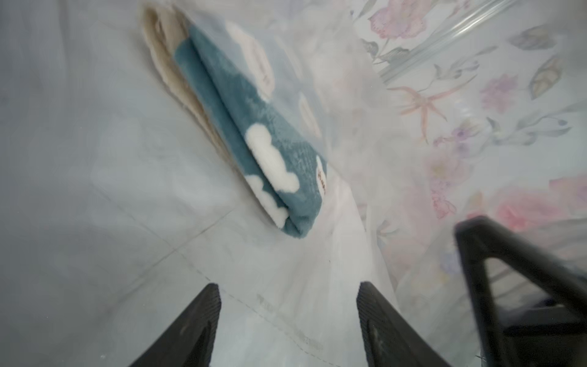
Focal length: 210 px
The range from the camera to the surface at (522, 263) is 8.7 centimetres.
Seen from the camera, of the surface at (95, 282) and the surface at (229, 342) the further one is the surface at (229, 342).
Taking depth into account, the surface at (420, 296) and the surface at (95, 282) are 64.7 centimetres apart.
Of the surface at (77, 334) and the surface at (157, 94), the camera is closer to the surface at (77, 334).
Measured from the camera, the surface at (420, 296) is 52.8 centimetres away.
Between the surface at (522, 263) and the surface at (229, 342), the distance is 17.8 centimetres.
